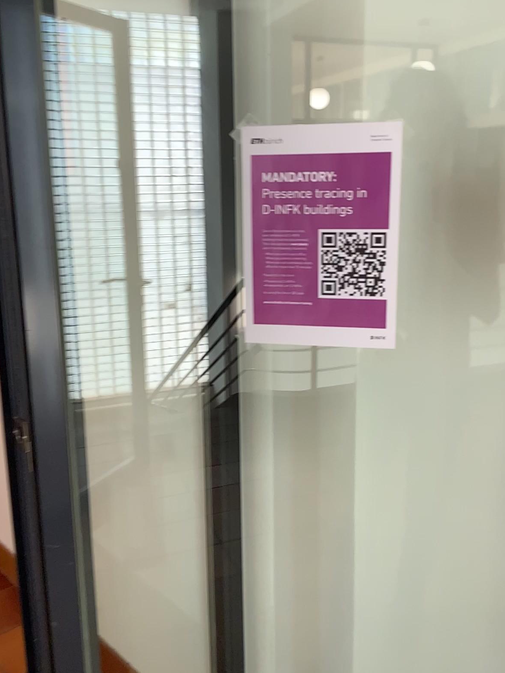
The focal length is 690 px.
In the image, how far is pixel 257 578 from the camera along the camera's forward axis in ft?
5.00

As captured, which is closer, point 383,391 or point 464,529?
point 464,529

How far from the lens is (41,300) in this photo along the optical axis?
1047 mm

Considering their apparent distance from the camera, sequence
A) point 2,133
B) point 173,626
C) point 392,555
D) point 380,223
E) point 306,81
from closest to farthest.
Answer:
point 380,223 → point 2,133 → point 306,81 → point 392,555 → point 173,626

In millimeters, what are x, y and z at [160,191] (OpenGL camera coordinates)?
(-214, 339, -1595)

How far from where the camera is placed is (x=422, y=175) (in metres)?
1.38

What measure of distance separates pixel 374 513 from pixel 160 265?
0.78m

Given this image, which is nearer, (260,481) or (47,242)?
(47,242)

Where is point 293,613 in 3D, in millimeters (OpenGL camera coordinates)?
(97, -656, -1642)

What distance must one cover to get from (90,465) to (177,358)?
0.59m

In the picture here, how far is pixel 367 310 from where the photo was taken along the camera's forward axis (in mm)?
928

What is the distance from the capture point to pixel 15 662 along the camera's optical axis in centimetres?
231

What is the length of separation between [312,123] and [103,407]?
105 centimetres

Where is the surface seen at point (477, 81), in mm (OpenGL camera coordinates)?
(419, 475, -1258)

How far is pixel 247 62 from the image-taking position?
1.27 m

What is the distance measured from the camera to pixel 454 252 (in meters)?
1.36

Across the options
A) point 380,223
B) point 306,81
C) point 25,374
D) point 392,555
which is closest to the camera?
point 380,223

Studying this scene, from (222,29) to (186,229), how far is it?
431mm

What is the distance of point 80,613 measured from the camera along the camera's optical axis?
1169 mm

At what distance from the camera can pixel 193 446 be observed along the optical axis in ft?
5.50

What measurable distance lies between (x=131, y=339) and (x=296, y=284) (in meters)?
0.95

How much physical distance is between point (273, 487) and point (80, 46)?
3.98ft

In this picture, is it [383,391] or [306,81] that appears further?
[383,391]
